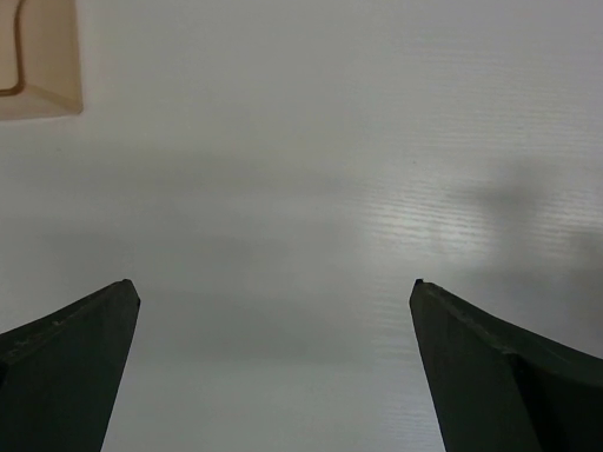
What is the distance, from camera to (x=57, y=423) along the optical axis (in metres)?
0.099

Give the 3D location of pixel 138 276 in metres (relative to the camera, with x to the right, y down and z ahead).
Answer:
(-0.099, 0.030, 0.277)

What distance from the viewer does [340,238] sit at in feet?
0.894

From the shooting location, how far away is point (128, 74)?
0.895 ft

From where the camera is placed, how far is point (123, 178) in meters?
0.275

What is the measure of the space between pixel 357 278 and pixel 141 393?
150mm

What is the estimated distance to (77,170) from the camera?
0.276 meters

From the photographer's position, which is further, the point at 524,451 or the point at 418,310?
the point at 418,310

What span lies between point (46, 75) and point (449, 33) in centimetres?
22.0

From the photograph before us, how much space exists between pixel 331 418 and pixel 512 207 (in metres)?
0.164

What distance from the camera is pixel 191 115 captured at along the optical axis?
27.3cm

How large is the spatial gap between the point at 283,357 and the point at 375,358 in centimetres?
5.5

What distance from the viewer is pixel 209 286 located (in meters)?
0.276

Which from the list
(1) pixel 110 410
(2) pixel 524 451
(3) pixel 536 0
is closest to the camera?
(2) pixel 524 451

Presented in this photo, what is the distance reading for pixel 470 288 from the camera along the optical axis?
10.67 inches

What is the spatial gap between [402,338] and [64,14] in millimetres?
269

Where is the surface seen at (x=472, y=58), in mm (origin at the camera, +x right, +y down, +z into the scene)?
(98, -96, 267)

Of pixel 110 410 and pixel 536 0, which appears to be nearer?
pixel 110 410

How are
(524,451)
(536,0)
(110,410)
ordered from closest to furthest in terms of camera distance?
1. (524,451)
2. (110,410)
3. (536,0)

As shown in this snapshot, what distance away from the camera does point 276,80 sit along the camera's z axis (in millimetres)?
270

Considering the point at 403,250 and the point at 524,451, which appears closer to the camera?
the point at 524,451

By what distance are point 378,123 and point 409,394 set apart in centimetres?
16.2

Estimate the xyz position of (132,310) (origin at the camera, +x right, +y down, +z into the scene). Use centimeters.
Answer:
(-5.5, 2.7, 14.8)
